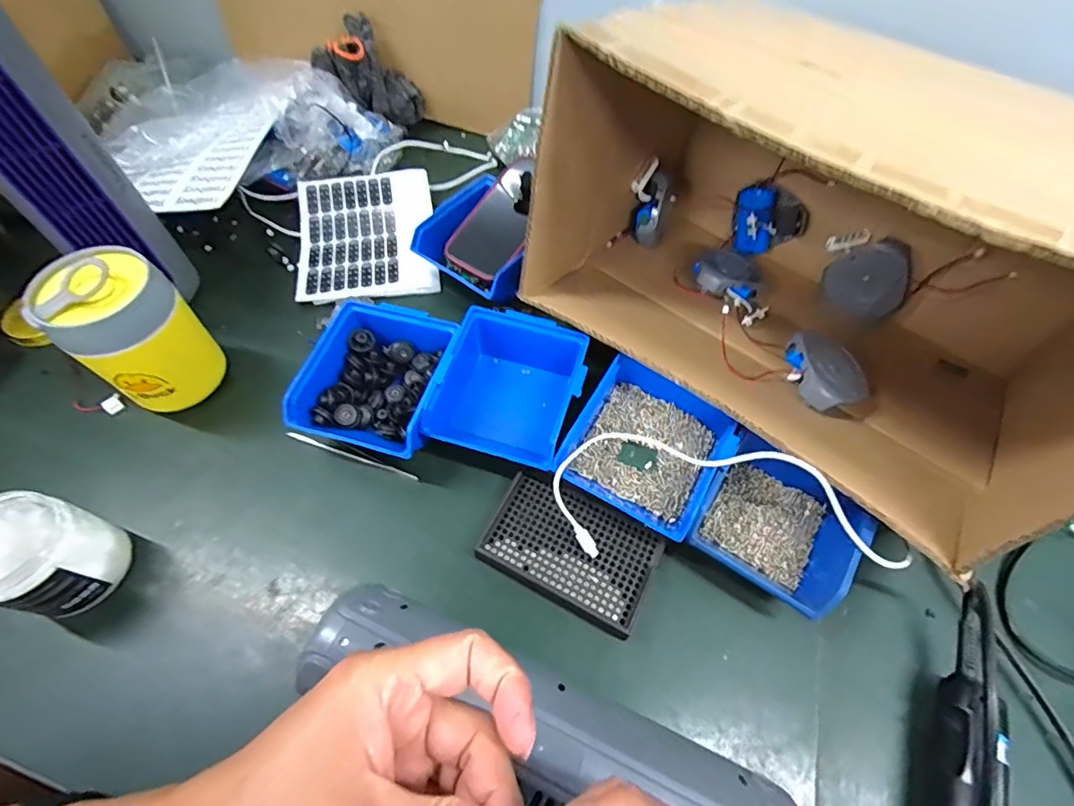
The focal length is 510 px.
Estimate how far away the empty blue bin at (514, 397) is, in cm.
47.0
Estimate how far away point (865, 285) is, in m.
0.514
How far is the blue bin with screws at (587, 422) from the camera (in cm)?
43.6
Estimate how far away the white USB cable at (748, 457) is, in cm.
39.6
